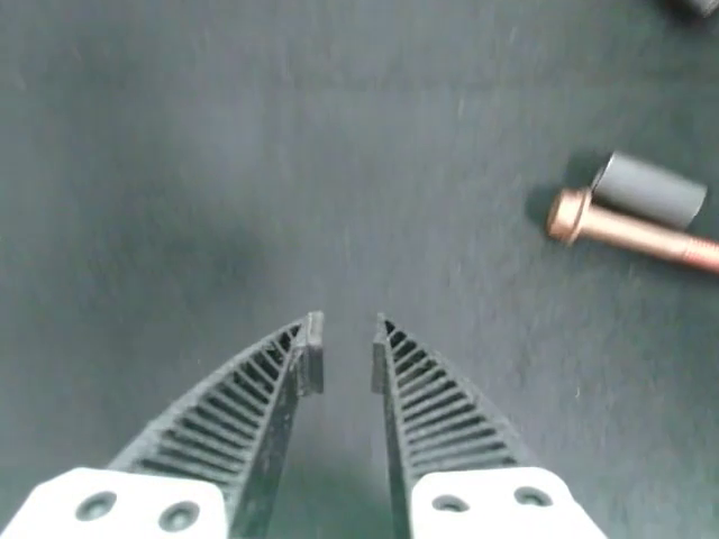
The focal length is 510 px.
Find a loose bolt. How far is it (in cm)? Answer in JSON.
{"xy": [635, 236], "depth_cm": 18.2}
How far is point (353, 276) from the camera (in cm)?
20.4
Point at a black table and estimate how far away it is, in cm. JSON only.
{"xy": [170, 147], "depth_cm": 22.4}
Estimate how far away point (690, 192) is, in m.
0.181
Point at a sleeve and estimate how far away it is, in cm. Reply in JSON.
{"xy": [652, 189], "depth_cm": 18.2}
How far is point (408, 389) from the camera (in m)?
0.102
